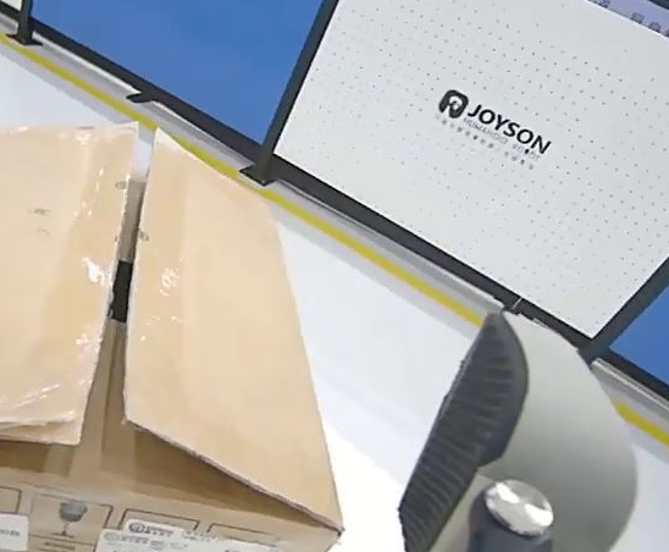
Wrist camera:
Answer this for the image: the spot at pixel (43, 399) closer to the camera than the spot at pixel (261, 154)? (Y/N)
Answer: Y.
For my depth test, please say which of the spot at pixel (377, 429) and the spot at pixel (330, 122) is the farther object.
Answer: The spot at pixel (330, 122) is deeper.
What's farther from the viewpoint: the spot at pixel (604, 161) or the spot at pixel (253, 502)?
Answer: That would be the spot at pixel (604, 161).
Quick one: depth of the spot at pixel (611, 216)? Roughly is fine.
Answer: Maybe 2.3 meters.
